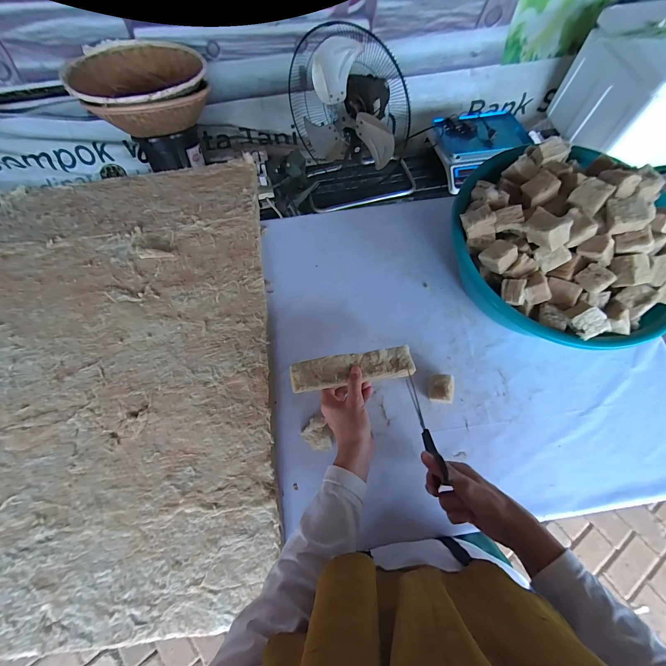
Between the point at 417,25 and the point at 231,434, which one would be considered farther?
the point at 417,25

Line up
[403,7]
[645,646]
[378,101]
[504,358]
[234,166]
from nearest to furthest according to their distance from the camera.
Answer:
1. [645,646]
2. [504,358]
3. [234,166]
4. [378,101]
5. [403,7]

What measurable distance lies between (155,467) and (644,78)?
161.5 cm

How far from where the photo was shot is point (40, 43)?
1.10 m

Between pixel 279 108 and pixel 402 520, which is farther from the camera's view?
pixel 279 108

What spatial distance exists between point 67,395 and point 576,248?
802 millimetres

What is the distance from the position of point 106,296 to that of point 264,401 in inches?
13.85

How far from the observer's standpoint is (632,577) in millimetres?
1043

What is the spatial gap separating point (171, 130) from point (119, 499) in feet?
3.78

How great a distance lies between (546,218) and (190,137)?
3.992 feet

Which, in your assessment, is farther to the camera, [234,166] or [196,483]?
[234,166]

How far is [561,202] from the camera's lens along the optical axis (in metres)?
0.43

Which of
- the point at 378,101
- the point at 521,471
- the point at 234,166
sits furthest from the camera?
the point at 378,101

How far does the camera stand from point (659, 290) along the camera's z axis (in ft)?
1.35

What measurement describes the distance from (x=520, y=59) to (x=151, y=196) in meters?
1.54

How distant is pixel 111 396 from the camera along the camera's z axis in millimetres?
489

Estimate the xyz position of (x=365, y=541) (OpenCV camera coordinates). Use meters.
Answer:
(0.046, 0.291, 0.425)

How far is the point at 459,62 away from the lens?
1.24 m

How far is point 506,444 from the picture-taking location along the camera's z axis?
486 mm

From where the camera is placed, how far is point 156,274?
22.20 inches

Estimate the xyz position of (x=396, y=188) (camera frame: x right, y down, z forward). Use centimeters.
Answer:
(25.0, -57.1, 120.6)

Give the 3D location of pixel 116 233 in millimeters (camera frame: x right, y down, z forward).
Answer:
(-424, -194, 597)

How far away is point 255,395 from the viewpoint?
487 millimetres
